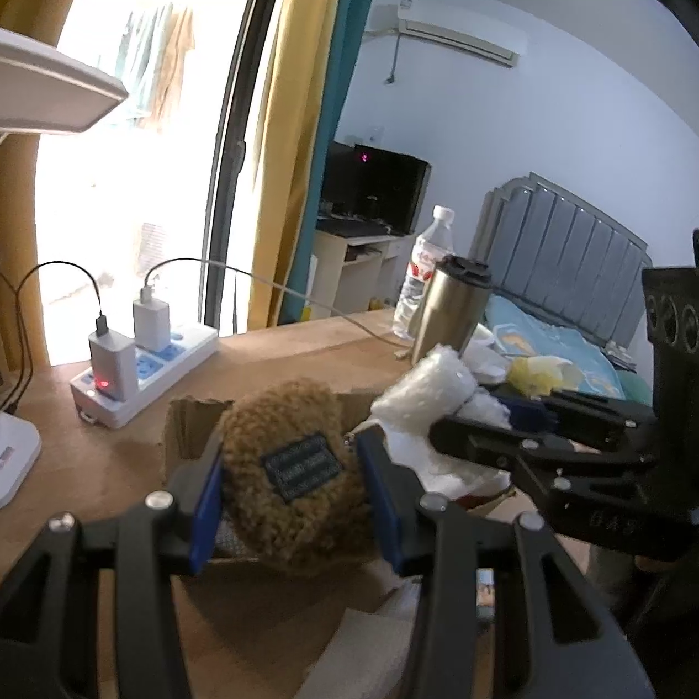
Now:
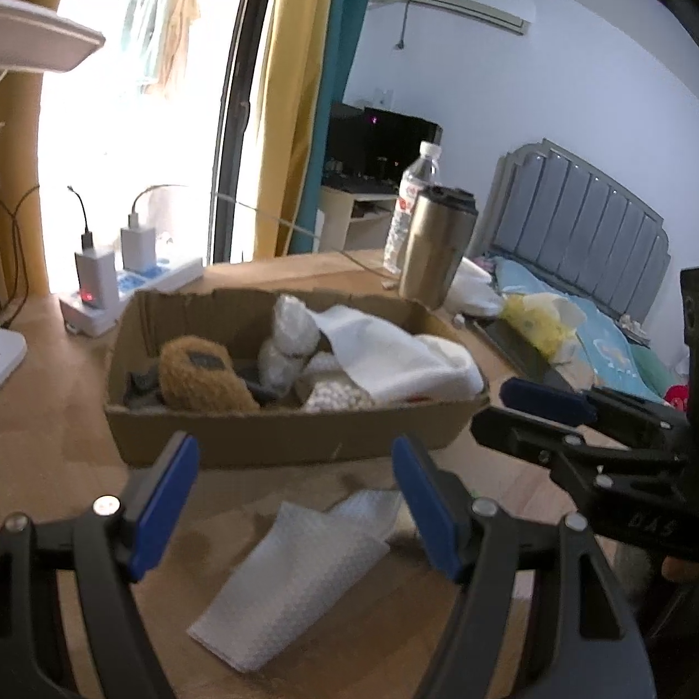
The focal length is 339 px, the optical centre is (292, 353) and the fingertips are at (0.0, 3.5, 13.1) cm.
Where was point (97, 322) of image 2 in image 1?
[118, 415]
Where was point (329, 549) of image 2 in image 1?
[392, 644]
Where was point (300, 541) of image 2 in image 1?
[365, 640]
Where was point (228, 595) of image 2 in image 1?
[306, 692]
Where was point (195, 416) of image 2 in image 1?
[270, 555]
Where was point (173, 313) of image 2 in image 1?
[210, 419]
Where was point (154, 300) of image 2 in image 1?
[190, 408]
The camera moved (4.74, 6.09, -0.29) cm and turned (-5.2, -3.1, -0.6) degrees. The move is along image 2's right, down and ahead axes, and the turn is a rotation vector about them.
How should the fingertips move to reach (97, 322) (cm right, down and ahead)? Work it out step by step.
Same point in image 1: (118, 415)
Lens distortion: too large to triangulate
Depth by eye ≈ 29.7 cm
Right of the camera ≈ -19.5 cm
Down from the camera ≈ -3.1 cm
From the fingertips = (right, down, depth) - fingertips = (-19.5, -3.1, 29.7) - (0.0, 3.5, 13.1) = (-19.5, -6.6, 16.6) cm
Between the fingers? no
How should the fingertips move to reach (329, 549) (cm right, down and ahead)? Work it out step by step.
Same point in image 1: (392, 644)
Lens distortion: too large to triangulate
Depth by eye ≈ 15.4 cm
Right of the camera ≈ 1.9 cm
Down from the camera ≈ 10.2 cm
From the fingertips = (right, down, depth) - fingertips = (1.9, 10.2, 15.4) - (0.0, 3.5, 13.1) = (1.9, 6.7, 2.3) cm
Between the fingers? no
